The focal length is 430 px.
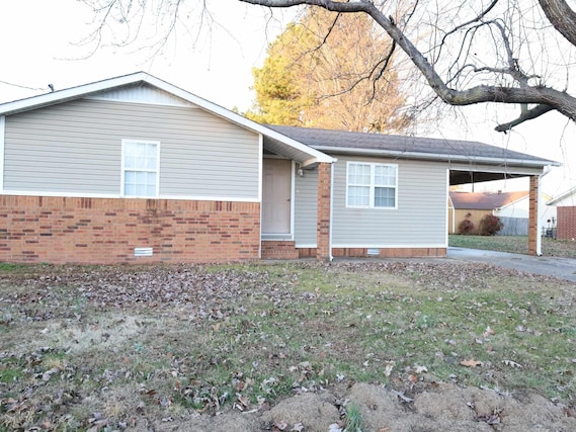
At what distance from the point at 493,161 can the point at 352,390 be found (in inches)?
461

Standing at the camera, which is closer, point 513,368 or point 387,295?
point 513,368

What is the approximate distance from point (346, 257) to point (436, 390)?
28.7ft

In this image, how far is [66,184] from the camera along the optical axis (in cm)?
957

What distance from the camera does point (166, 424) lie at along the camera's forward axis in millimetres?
2863

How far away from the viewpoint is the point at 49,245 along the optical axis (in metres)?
9.49

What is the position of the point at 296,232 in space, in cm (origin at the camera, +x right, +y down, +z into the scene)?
(23, 45, 1205)

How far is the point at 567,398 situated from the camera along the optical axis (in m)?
3.48

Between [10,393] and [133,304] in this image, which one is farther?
[133,304]

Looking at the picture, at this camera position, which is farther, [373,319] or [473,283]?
[473,283]

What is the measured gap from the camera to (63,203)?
9546 mm

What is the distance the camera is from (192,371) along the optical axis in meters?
3.67

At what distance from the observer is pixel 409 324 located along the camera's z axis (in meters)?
5.22

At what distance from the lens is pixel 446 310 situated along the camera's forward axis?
19.6 ft

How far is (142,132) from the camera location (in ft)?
32.7

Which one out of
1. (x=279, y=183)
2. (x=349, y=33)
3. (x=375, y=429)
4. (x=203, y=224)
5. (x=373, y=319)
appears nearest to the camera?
(x=375, y=429)

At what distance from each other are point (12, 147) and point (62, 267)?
111 inches

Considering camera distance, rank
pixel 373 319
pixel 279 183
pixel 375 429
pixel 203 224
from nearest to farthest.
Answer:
1. pixel 375 429
2. pixel 373 319
3. pixel 203 224
4. pixel 279 183

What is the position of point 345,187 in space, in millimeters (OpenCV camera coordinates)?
(1665, -819, 12342)

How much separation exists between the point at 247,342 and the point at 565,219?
27.1 metres

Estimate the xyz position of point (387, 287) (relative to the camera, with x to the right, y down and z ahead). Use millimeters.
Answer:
(1748, 1265, 7533)

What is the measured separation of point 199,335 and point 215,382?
3.98 feet

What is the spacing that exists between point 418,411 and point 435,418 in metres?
0.13
